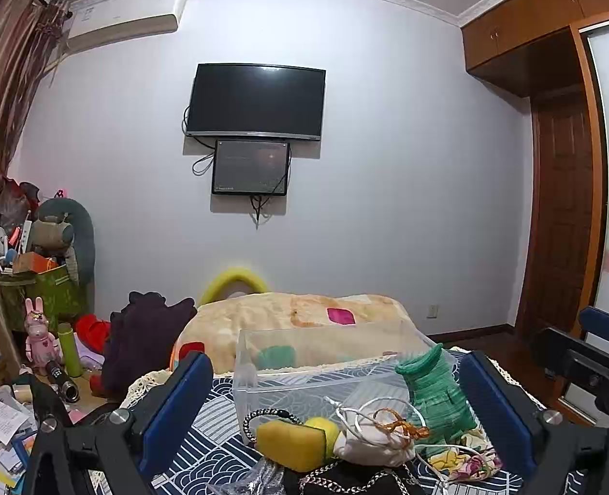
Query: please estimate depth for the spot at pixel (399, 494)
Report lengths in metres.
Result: about 0.15 m
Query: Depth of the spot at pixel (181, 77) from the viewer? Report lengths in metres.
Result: about 1.42 m
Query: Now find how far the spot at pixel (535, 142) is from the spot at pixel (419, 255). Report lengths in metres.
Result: about 1.46 m
